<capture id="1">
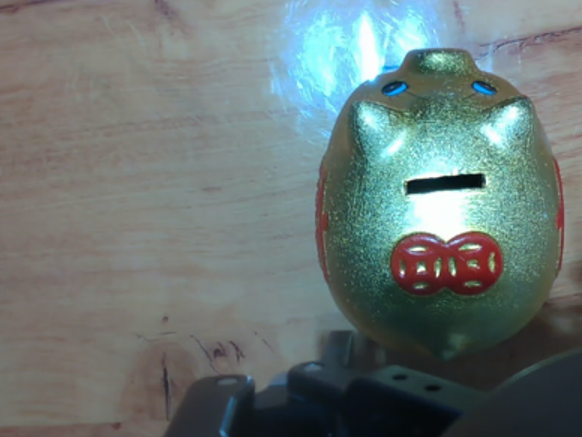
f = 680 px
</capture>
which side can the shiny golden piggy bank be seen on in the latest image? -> right
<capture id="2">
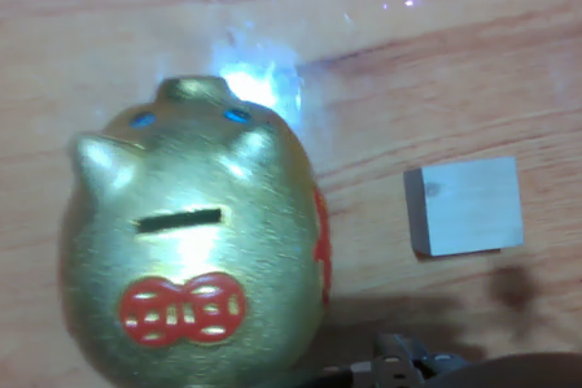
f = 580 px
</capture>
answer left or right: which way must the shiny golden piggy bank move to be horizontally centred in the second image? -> right
